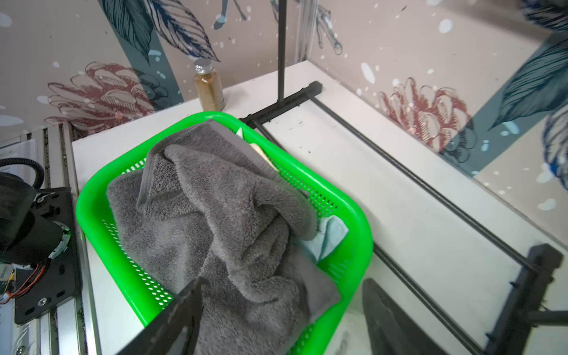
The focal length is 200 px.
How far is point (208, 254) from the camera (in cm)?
24.1
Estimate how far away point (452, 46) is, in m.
0.421
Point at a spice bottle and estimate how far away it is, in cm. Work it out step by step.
Location: (209, 86)
Edges: (195, 88), (220, 82)
Span in the image = sqrt((220 - 195)**2 + (88 - 82)**2) = 26 px
True span ~ 6.1 cm
Depth = focal length * true span / span in the image = 200 * 6.1 / 26 = 46.9 cm
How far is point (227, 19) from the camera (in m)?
0.557
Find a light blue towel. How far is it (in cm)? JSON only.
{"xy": [330, 237], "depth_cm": 30.5}
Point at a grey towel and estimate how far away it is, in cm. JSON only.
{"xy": [215, 200], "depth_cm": 21.6}
